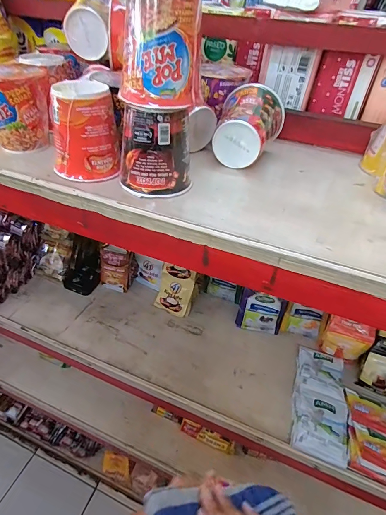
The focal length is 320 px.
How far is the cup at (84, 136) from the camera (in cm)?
44.7
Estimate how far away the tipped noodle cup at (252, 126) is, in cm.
51.3
